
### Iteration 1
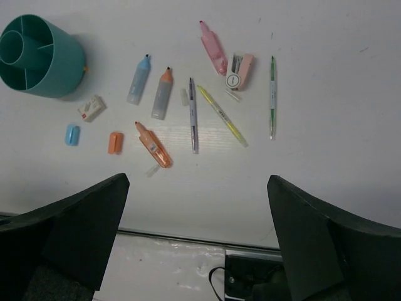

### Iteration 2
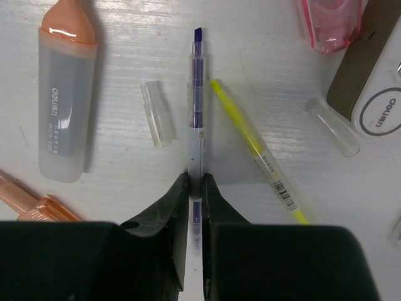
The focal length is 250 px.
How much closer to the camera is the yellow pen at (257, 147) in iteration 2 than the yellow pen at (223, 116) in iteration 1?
0.312 meters

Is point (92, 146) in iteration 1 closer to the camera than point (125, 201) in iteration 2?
nope

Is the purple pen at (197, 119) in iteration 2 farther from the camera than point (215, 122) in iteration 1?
nope

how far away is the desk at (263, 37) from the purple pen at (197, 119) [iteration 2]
0.049 meters

